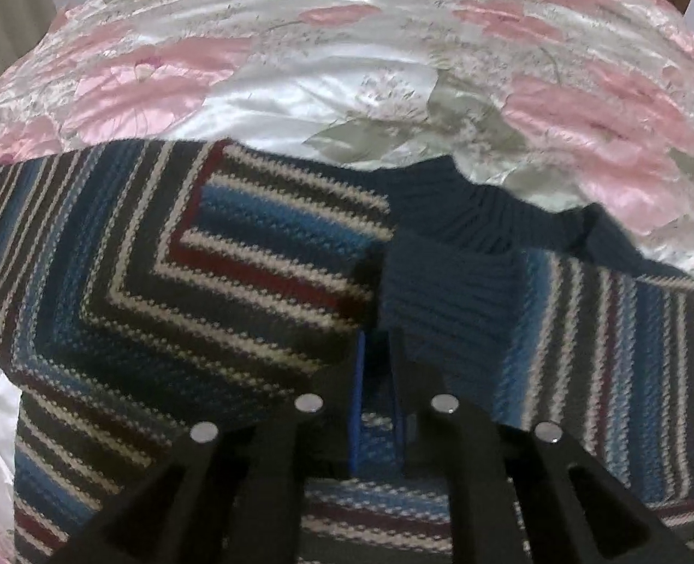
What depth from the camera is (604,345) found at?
0.148 metres

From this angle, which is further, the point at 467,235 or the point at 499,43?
the point at 499,43

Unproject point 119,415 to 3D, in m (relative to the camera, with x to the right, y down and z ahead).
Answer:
(-0.112, 0.066, 0.126)

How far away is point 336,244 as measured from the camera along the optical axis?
0.176 meters

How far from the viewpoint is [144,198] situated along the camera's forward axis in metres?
0.174

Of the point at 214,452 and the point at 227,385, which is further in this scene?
the point at 227,385

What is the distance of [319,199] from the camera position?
7.31 inches

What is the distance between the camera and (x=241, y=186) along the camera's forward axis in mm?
184

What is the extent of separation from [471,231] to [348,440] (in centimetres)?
14.6

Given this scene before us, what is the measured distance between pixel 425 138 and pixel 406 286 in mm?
116

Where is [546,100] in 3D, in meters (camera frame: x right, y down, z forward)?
(0.189, -0.172, 0.244)

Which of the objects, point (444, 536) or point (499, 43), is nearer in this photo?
point (444, 536)

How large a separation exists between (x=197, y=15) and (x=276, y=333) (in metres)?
0.395

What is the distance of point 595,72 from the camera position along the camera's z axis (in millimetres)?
279

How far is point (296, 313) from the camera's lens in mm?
160

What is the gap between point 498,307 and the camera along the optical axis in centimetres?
16.1
